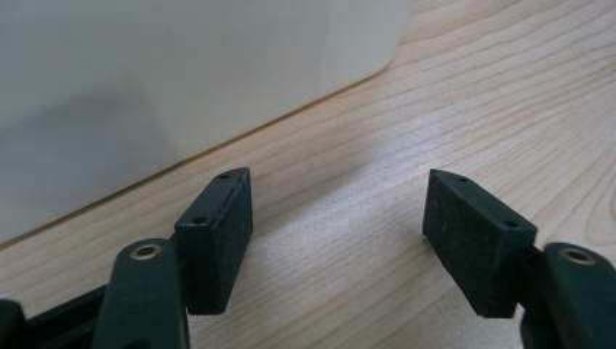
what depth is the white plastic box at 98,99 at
~7.7 cm
